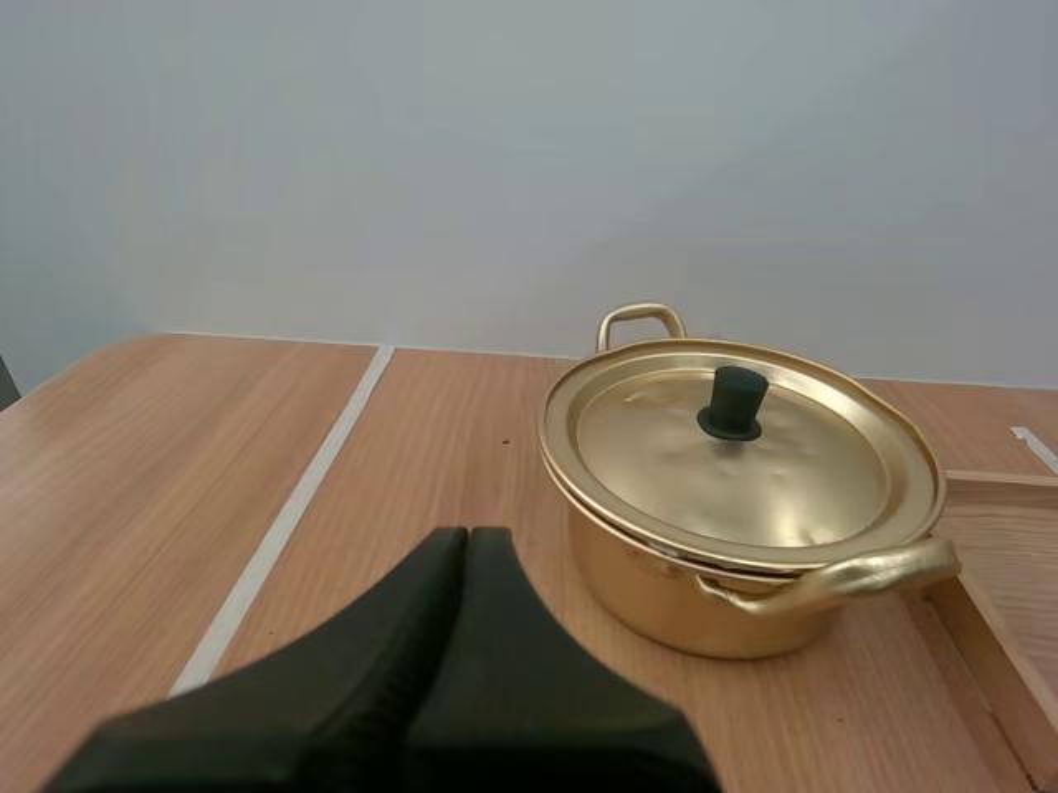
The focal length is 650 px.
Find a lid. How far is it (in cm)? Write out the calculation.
Location: (733, 455)
Edge pixels: (542, 420), (942, 493)
Span in the image = sqrt((942 - 542)^2 + (493 - 420)^2) = 407 px
Real span ≈ 16.4 cm
Depth = focal length * real span / span in the image = 650 * 16.4 / 407 = 26.2 cm
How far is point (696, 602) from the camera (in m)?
0.24
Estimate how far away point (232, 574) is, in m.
0.30
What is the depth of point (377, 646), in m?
0.07
